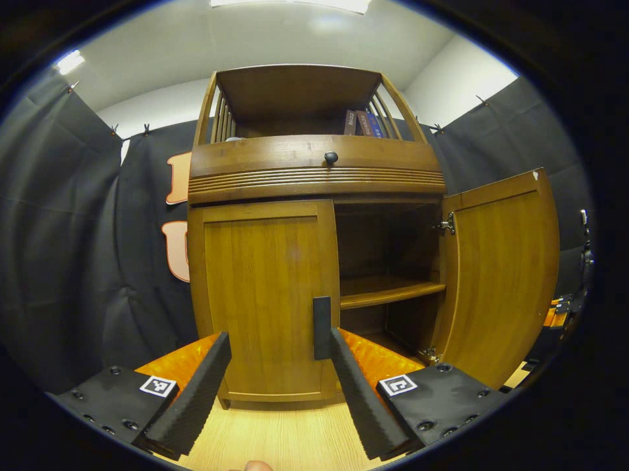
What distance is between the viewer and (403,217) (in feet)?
1.974

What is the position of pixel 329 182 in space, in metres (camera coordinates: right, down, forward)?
(0.028, -0.105, 0.355)

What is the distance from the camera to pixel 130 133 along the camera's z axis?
0.877 metres

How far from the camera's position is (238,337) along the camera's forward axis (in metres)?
0.316

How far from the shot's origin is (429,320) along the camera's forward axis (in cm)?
45.9

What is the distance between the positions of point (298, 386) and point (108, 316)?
0.910 metres

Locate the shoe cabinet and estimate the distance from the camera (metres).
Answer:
[312, 261], 0.347 metres

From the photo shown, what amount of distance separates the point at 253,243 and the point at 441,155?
1158 mm

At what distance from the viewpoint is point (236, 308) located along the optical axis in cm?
32.1

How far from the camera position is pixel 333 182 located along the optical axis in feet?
1.170

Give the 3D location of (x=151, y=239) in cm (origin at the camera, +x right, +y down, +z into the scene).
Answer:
(-77.1, 2.1, 78.3)

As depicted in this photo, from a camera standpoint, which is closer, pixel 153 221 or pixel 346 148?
pixel 346 148

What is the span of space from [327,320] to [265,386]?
0.740 ft

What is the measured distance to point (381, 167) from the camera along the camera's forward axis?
372mm

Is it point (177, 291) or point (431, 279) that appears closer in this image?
point (431, 279)

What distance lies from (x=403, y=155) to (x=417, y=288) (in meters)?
0.319

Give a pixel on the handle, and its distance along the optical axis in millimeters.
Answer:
(322, 327), 318 millimeters

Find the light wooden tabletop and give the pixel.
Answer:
[285, 438]

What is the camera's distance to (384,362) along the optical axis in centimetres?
9.1
